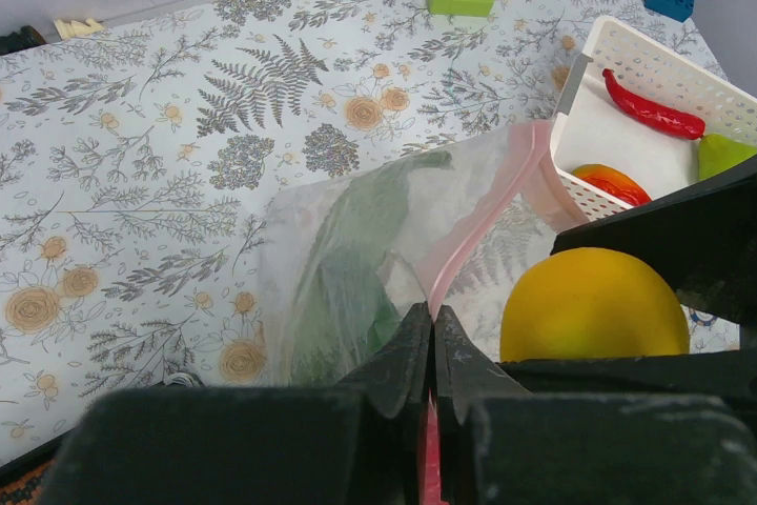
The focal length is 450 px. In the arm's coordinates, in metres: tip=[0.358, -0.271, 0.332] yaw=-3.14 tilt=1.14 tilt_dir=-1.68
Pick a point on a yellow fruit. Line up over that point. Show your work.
Yellow fruit: at (592, 307)
Going straight down, the gripper lands at: (360, 354)
Gap right in the picture ≈ 0.043 m
Gap up in the picture ≈ 0.000 m
Picture right, in the arm's axes = (cos(yaw), sin(yaw)) = (cos(-3.14), sin(-3.14)) = (-1.000, -0.002)
Picture up, in the arm's axes = (-sin(yaw), cos(yaw)) = (0.002, -1.000)
Move = gap right × picture right + gap up × picture up = 0.043 × (-1.000, -0.002) + 0.000 × (0.002, -1.000) = (-0.043, 0.000) m
Goal = tip + move = (0.358, -0.271) + (-0.043, 0.000) = (0.315, -0.271) m
Length of the move = √((-0.043)² + 0.000²) = 0.043 m
Lined up before moving (within 0.02 m)? 0.043 ≥ 0.02, so no
